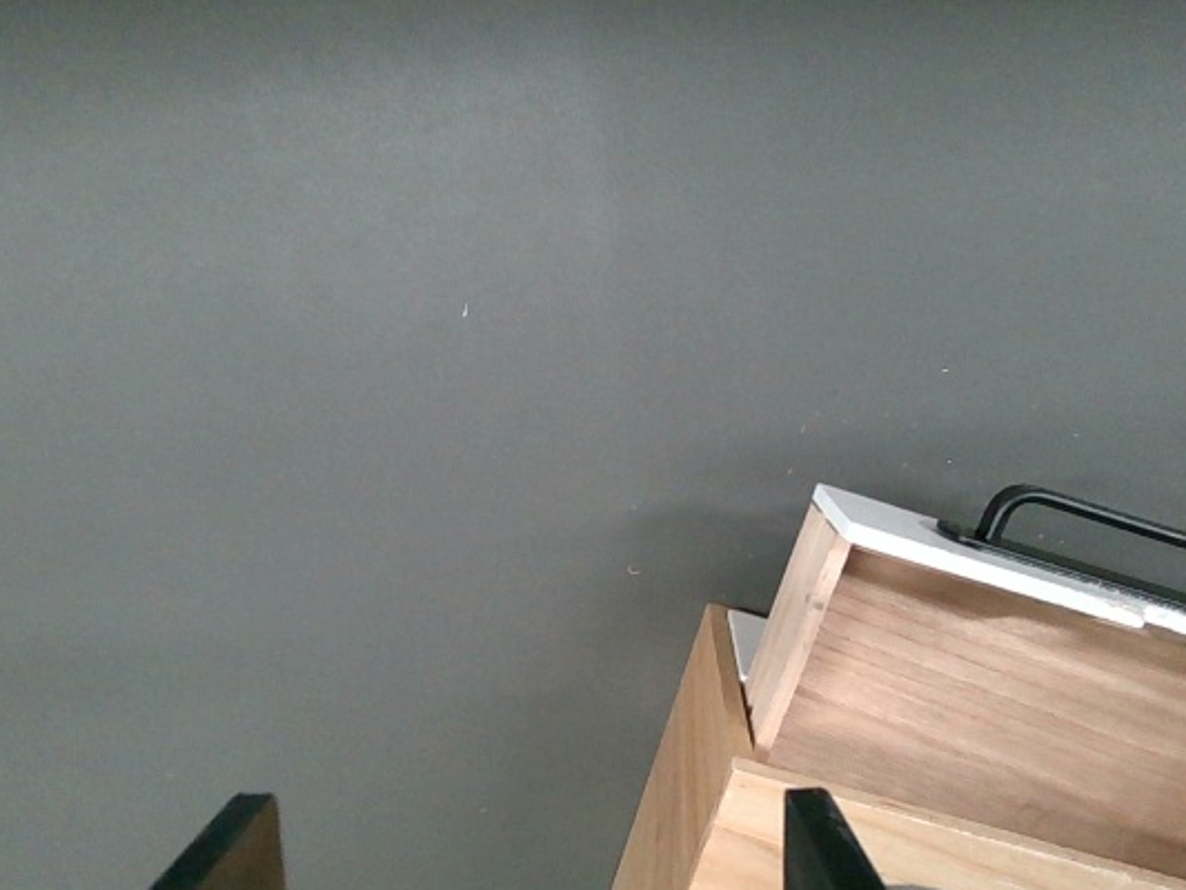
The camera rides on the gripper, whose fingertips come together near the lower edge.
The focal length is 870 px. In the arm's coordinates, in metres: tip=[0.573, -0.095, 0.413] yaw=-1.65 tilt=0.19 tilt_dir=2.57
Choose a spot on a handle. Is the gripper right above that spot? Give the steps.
Handle: pixel (1011, 499)
Where the gripper would land: (630, 454)
Gap right in the image ~ 0.188 m
Gap up in the image ~ 0.005 m, after correcting for the viewing angle (in raw pixels, the point is below the landing spot)
Image right, in the arm's axes = (cos(yaw), sin(yaw)) = (cos(-1.65), sin(-1.65)) = (-0.079, -0.997)
Image up, in the arm's axes = (-sin(yaw), cos(yaw)) = (0.997, -0.079)
Move = gap right * image right + gap up * image up = 0.188 * (-0.079, -0.997) + 0.005 * (0.997, -0.079) = (-0.010, -0.188) m
Goal = tip + move = (0.573, -0.095) + (-0.010, -0.188) = (0.563, -0.283) m
Length of the move = sqrt((-0.010)**2 + (-0.188)**2) = 0.188 m
Lined up (within 0.02 m)? 0.188 >= 0.02, so no
